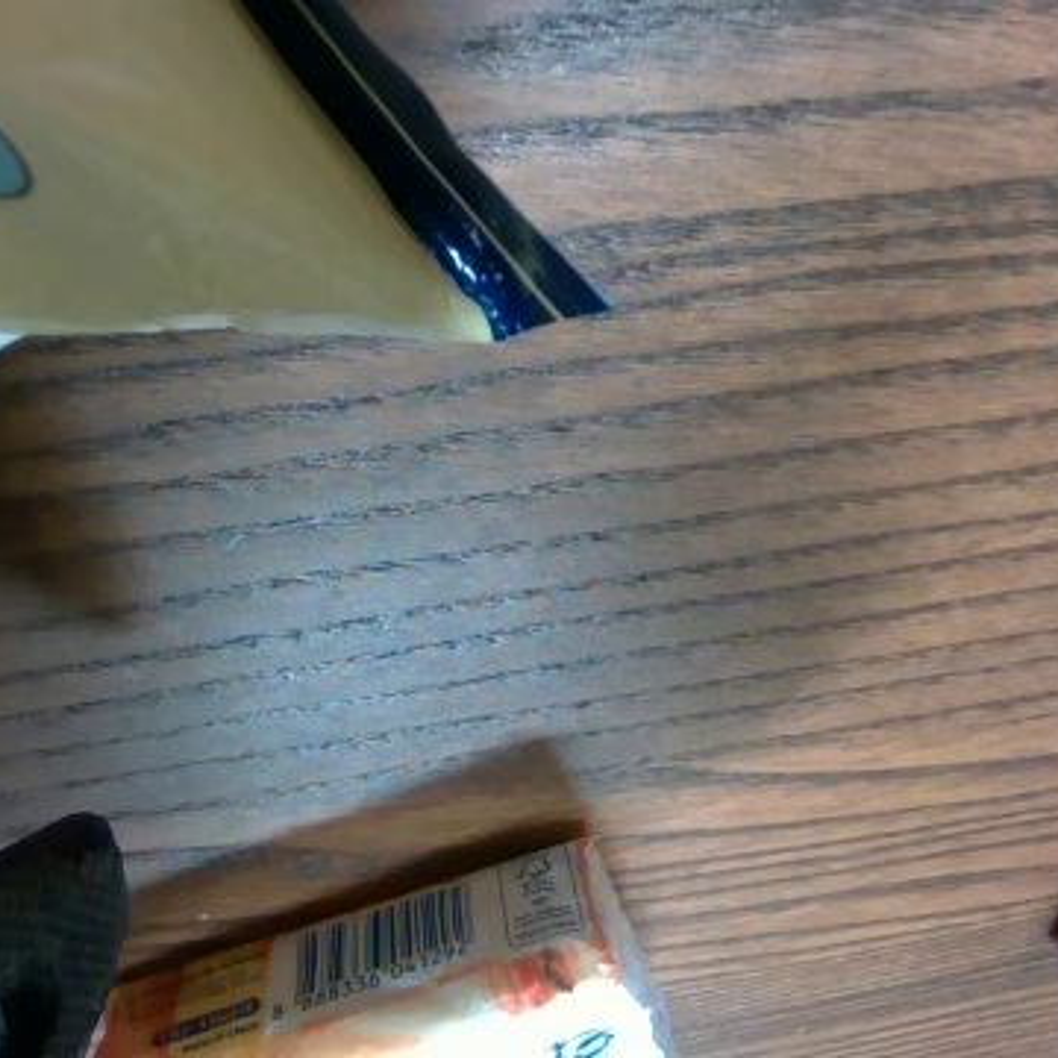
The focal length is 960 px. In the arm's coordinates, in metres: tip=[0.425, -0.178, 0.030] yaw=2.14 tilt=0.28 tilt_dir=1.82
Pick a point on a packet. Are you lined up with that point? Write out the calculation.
Packet: at (489, 968)
Spot straight below the gripper: (527, 648)
Error right in the image ≈ -0.010 m
Error up in the image ≈ -0.036 m
Image right, in the arm's axes = (cos(yaw), sin(yaw)) = (cos(2.14), sin(2.14)) = (-0.539, 0.842)
Image up, in the arm's axes = (-sin(yaw), cos(yaw)) = (-0.842, -0.539)
Move = error right × image right + error up × image up = -0.010 × (-0.539, 0.842) + (-0.036) × (-0.842, -0.539) = (0.036, 0.011) m
New position = tip + move = (0.425, -0.178) + (0.036, 0.011) = (0.461, -0.167) m
Length of the move = √(0.036² + 0.011²) = 0.038 m
Lined up (within 0.02 m)? 0.038 ≥ 0.02, so no
